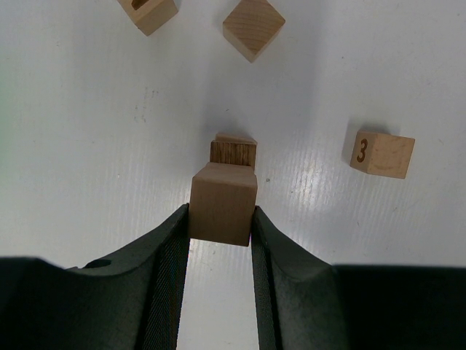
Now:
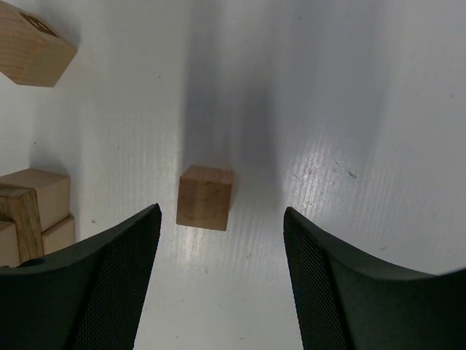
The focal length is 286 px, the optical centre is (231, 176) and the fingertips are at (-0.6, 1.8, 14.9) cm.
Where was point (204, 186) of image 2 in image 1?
[394, 141]
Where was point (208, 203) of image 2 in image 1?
[395, 154]
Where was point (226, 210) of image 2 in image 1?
[408, 160]
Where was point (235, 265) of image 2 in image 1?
[383, 217]
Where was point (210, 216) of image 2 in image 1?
[395, 166]
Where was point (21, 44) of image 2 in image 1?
[266, 23]
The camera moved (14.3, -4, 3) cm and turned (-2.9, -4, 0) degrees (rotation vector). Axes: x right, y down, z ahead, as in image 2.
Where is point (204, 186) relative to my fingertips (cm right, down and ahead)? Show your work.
Same point in image 1: (394, 141)
Lens distortion: small
Without the rotation = (394, 141) rotated by (2.9, 4, 0) degrees = (423, 124)
Disparity in x = 423 - 204 = 219 px
Pixels from centre = 423 - 231 = 192 px
Depth = (focal length * move right - pixels from centre * move ahead) / disparity = (286 * 14.3 - 192 * 3) / 219 = (4089.8 - 576) / 219 = 3513.8 / 219 = 16.0 cm
Right of the camera = (x - centre x) * depth / focal length = (204 - 231) * 16.0 / 286 = -1.5 cm
Down from the camera = (y - centre y) * depth / focal length = (186 - 176) * 16.0 / 286 = 0.6 cm
From the fingertips = (right, down, depth) - fingertips = (-1.5, 0.6, 16.0) - (-0.6, 1.8, 14.9) = (-0.9, -1.2, 1.1) cm
Would closing now pinch that exact spot? no
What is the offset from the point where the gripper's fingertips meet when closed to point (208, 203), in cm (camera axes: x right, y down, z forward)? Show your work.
Same point in image 1: (395, 154)
Lens distortion: small
Without the rotation = (395, 154) rotated by (2.9, 4, 0) degrees = (424, 138)
Disparity in x = 424 - 208 = 216 px
Pixels from centre = 424 - 231 = 193 px
Depth = (focal length * move right - pixels from centre * move ahead) / disparity = (286 * 14.3 - 193 * 3) / 216 = (4089.8 - 579) / 216 = 3510.8 / 216 = 16.3 cm
Right of the camera = (x - centre x) * depth / focal length = (208 - 231) * 16.3 / 286 = -1.3 cm
Down from the camera = (y - centre y) * depth / focal length = (203 - 176) * 16.3 / 286 = 1.5 cm
From the fingertips = (right, down, depth) - fingertips = (-1.3, 1.5, 16.3) - (-0.6, 1.8, 14.9) = (-0.7, -0.3, 1.4) cm
Would closing now pinch that exact spot? maybe
